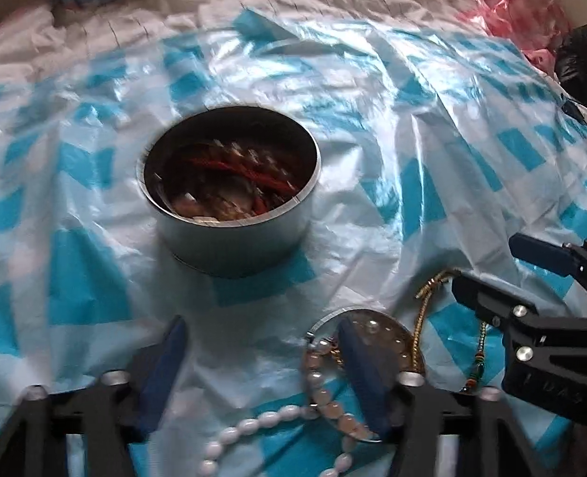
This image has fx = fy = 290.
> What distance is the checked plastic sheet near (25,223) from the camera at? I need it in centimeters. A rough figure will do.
About 15 centimeters.
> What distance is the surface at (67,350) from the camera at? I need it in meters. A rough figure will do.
About 0.10 meters.
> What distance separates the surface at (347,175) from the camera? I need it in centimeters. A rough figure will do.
About 20 centimeters.
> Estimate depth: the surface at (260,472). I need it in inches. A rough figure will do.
About 4 inches.
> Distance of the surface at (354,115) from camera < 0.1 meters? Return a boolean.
False
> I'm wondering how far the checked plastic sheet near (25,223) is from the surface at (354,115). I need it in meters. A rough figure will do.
About 0.29 meters.
